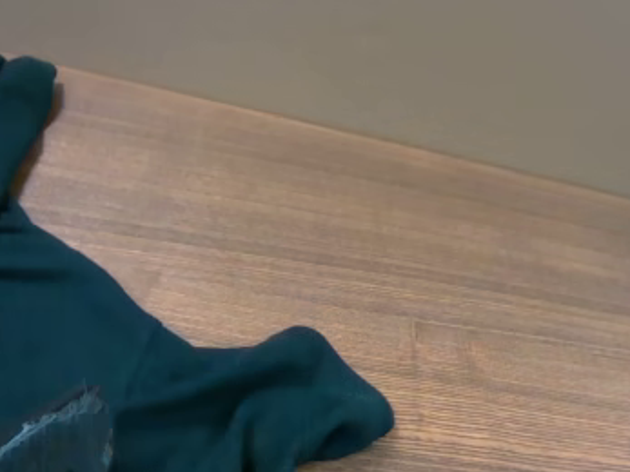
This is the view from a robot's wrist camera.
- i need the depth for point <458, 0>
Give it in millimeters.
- 527 millimeters
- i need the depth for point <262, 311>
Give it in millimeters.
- 364 millimeters
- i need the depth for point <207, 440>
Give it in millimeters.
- 274 millimeters
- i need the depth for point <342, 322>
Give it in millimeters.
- 369 millimeters
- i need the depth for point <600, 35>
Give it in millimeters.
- 527 millimeters
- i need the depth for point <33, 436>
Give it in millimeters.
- 82 millimeters
